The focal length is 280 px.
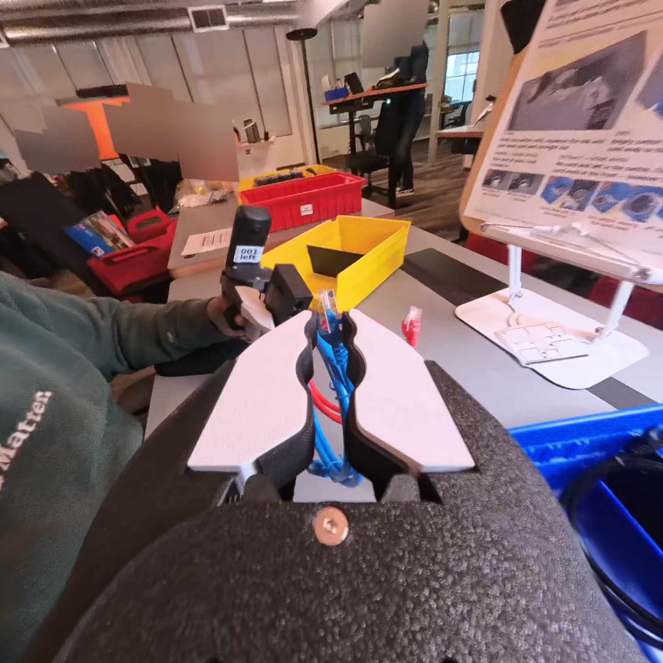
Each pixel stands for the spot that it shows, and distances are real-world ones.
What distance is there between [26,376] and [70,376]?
0.163 ft

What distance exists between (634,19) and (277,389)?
48.8 centimetres

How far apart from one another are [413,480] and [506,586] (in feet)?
0.07

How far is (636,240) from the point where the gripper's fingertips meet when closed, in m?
0.35

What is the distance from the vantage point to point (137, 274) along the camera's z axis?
1040mm

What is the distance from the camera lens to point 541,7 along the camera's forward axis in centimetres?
131.3

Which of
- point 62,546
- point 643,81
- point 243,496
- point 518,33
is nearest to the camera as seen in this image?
point 243,496

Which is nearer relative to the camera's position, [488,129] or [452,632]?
[452,632]

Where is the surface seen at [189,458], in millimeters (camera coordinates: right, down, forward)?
(-33, 30, 65)

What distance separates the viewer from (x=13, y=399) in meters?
0.28

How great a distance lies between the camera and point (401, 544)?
0.05 meters

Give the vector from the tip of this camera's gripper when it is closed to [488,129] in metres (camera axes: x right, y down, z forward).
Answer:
(0.229, -0.285, 0.261)

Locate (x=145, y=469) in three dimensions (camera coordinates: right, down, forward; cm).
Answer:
(-4.2, 3.1, 6.2)

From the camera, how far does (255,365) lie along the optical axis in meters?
0.09

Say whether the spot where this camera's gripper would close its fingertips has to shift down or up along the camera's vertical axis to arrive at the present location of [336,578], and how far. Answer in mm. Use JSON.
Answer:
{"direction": "down", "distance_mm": 47}

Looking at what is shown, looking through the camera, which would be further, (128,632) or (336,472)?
(336,472)

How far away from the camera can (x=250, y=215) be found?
1.140 ft

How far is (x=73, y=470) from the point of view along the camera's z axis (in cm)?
29.1

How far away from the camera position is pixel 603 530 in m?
0.25

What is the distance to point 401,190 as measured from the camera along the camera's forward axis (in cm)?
393.0

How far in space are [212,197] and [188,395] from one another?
4.521 ft

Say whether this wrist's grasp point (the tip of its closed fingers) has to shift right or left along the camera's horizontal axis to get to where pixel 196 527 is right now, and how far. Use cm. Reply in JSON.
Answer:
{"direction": "left", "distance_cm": 2.4}

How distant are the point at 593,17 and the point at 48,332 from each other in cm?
71.9

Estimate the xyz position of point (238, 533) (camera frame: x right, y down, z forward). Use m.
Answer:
(-0.016, 0.035, 0.049)

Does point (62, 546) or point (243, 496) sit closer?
point (243, 496)

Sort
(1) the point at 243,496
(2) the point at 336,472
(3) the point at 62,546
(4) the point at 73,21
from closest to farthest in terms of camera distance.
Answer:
(1) the point at 243,496 → (2) the point at 336,472 → (3) the point at 62,546 → (4) the point at 73,21

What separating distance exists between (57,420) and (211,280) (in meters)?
0.53
